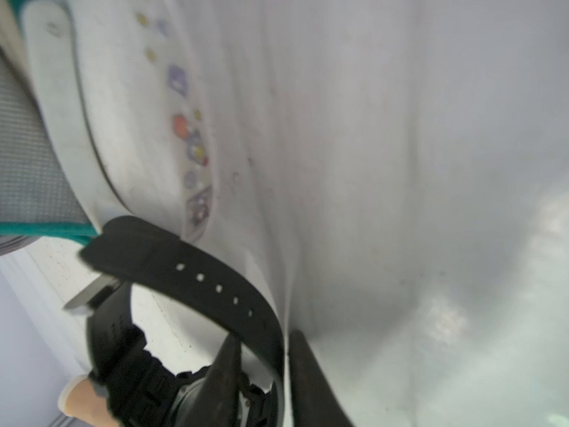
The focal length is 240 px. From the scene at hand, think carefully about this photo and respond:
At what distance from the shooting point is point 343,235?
2.85 inches

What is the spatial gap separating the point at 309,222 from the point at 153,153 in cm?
6.1

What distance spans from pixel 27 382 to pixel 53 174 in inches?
30.10

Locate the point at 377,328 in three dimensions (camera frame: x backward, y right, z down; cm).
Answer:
(-8.2, 3.0, 3.5)

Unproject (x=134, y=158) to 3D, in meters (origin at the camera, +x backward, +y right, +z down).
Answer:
(-0.090, -0.060, -0.021)

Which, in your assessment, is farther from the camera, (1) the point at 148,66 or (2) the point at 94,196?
(2) the point at 94,196

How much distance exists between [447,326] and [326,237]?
1.56 inches

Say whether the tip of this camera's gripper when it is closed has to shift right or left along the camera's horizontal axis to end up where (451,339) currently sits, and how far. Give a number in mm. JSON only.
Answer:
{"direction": "right", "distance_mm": 55}

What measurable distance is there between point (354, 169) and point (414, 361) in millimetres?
63

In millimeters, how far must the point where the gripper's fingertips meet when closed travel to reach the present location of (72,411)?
460

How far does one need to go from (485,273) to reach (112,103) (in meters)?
0.123

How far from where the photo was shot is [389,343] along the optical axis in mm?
83

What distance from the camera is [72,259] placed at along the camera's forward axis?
0.622 feet

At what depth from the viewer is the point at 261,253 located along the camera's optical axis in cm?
9.0

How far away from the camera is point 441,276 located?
6.6 centimetres

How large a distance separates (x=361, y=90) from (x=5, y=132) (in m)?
0.117

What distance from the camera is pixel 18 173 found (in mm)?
79

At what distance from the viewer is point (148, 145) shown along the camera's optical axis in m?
0.083

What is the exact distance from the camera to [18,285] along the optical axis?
36.8 cm

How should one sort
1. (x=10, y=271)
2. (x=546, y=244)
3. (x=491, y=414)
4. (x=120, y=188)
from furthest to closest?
(x=10, y=271), (x=120, y=188), (x=491, y=414), (x=546, y=244)

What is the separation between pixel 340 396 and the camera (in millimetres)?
107

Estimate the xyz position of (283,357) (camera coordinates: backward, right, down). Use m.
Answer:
(-0.087, -0.001, 0.048)

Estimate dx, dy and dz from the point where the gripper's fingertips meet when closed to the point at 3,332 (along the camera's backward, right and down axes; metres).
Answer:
(-0.327, -0.546, 0.169)

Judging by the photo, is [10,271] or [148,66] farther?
[10,271]

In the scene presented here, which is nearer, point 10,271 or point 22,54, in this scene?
point 22,54

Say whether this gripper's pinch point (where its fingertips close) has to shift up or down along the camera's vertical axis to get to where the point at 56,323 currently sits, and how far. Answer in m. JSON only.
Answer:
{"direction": "down", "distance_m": 0.116}

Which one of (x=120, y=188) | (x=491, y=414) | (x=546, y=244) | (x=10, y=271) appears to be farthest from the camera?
(x=10, y=271)
